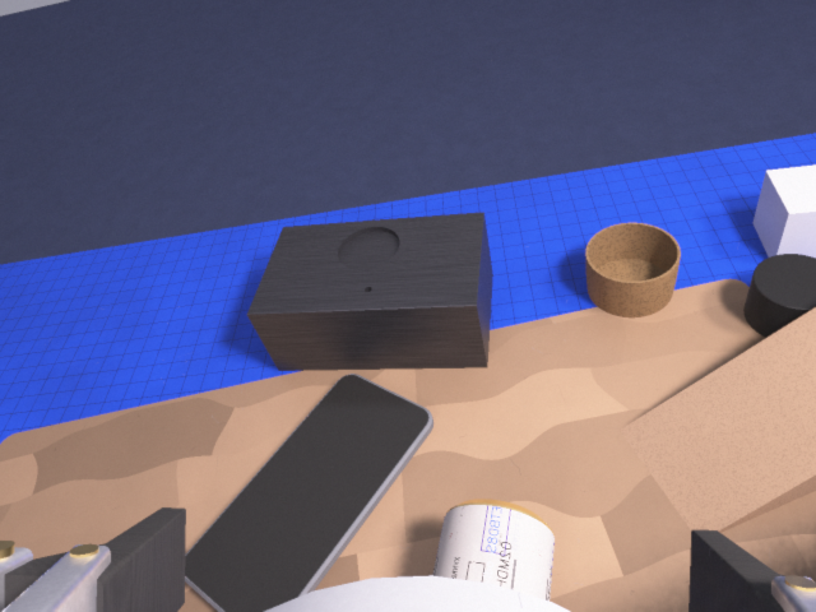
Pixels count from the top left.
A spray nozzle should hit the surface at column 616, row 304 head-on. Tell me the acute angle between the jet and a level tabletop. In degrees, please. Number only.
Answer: 3
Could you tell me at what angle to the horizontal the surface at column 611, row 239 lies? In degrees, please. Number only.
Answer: 89
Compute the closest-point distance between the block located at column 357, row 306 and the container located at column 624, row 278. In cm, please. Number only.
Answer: 6.5
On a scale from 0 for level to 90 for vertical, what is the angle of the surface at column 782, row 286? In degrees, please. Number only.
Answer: 0
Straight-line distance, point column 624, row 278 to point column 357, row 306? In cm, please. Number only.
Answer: 18.7
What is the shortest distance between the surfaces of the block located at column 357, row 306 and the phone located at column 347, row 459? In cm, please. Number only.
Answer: 0.8
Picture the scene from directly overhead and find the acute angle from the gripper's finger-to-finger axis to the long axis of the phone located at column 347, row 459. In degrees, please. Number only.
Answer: 57
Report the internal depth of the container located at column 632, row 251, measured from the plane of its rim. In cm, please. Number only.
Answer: 3.1
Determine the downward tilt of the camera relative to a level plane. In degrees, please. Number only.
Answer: 45
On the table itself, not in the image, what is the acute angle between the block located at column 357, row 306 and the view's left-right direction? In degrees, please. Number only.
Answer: 8
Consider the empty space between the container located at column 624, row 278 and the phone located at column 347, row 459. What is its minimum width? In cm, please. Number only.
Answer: 13.5
